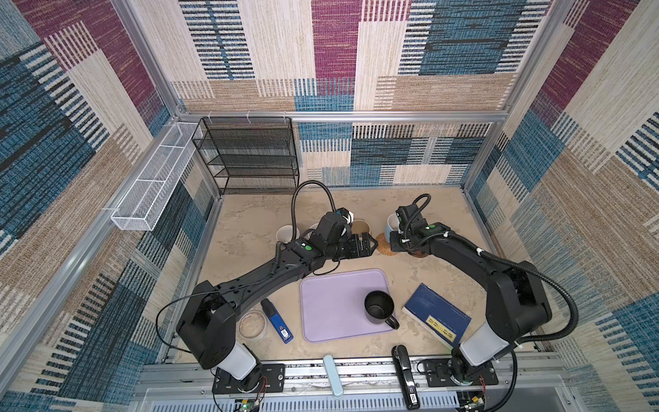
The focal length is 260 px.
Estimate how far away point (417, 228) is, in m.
0.68
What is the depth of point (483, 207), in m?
1.15
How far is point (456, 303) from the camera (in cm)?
88.6
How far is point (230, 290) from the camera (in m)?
0.46
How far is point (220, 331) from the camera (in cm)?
41.8
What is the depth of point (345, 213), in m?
0.76
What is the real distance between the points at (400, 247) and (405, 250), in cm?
1.7
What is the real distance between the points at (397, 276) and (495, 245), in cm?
45.9
